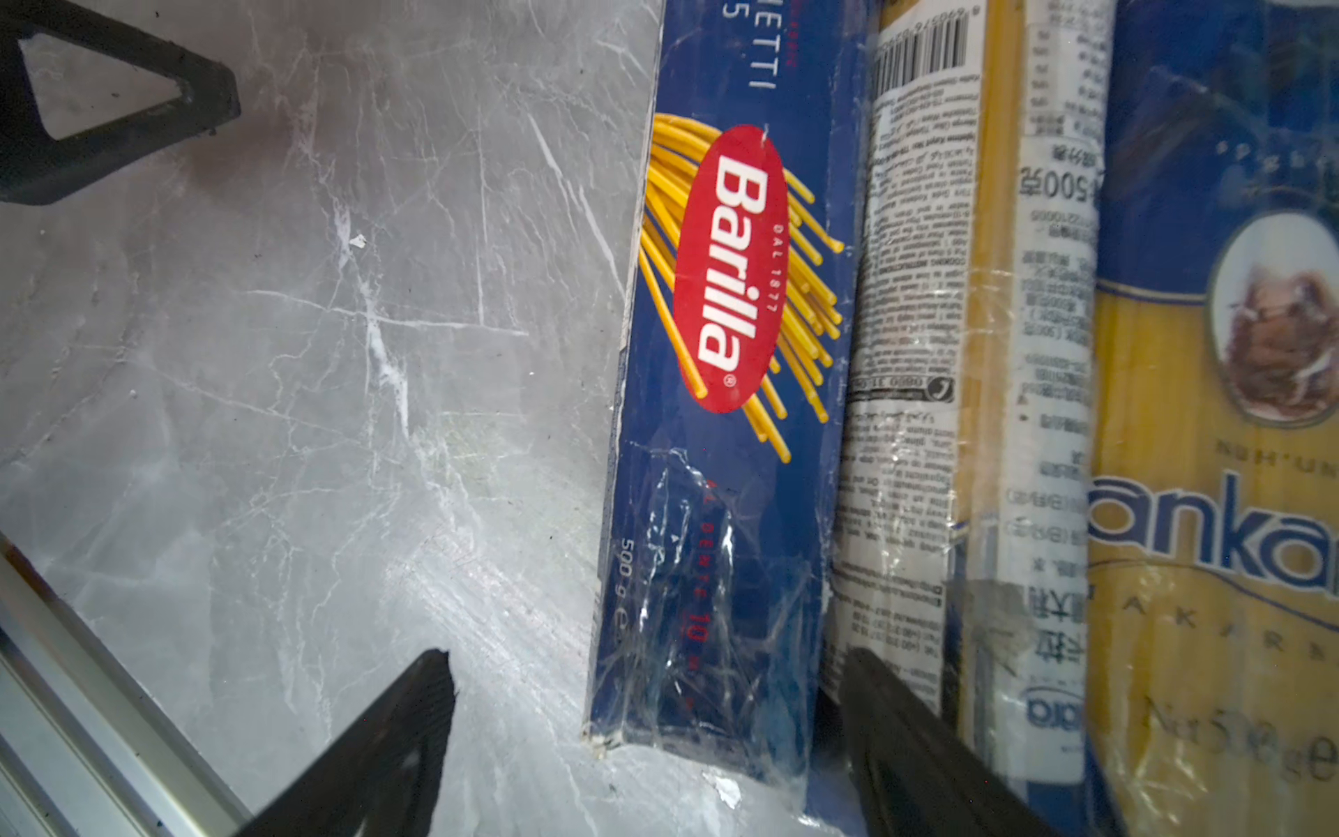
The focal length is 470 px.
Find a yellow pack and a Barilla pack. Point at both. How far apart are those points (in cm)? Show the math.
Yellow pack: pixel (1197, 687), depth ≈ 11.5 cm
Barilla pack: pixel (732, 376), depth ≈ 13.2 cm
Difference in the image plane ≈ 13.3 cm
Depth difference = 13.2 - 11.5 = 1.7 cm
Straight-line distance = √(difference in the image plane² + depth difference²) = √(13.3² + 1.7²) = 13.4 cm
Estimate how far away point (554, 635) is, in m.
0.174
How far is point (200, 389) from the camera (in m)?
0.212
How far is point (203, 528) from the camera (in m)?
0.203
